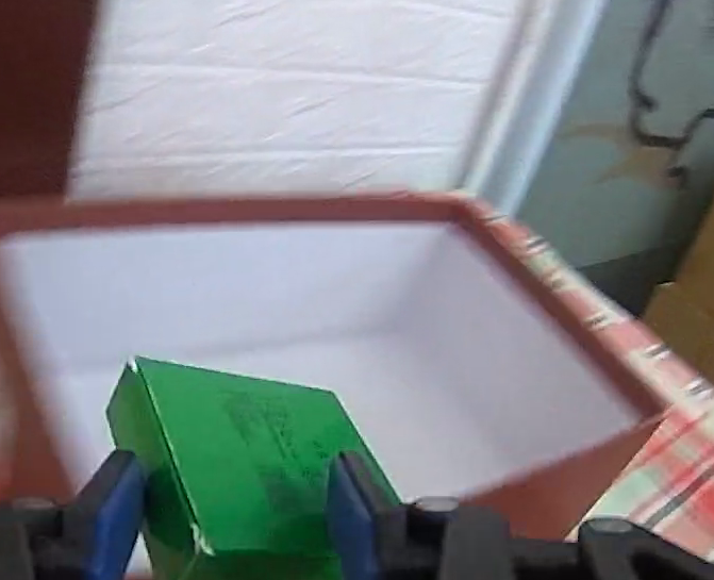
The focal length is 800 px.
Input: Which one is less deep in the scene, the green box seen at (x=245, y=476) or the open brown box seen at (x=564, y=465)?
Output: The green box is in front.
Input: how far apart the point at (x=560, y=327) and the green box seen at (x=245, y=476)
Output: Around 0.301 metres.
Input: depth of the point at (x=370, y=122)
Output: I'd say 0.710 metres.
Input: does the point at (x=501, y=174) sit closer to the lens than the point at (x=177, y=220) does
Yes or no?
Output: No
